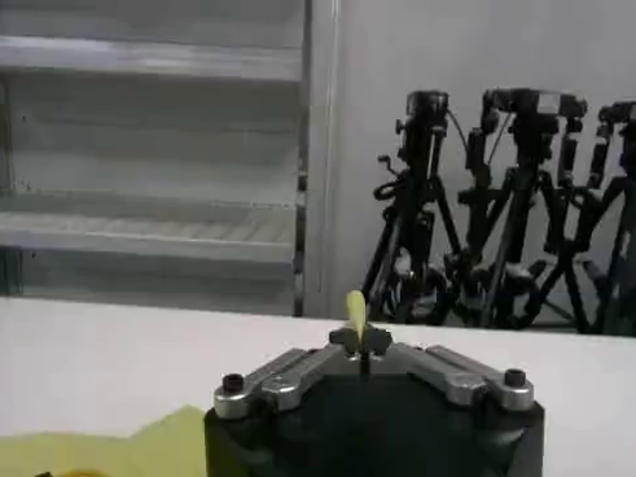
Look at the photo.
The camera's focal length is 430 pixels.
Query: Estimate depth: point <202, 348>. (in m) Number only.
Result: 0.37
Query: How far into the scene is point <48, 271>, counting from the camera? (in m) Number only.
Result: 1.35
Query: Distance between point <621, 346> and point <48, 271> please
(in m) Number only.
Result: 1.46
